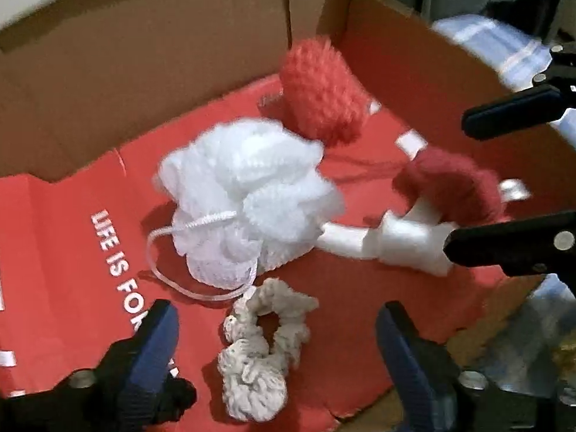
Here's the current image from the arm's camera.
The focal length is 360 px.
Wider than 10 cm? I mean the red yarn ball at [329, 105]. No.
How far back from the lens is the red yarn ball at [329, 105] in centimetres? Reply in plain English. The distance between the lens and the red yarn ball at [329, 105] is 24.4 cm.
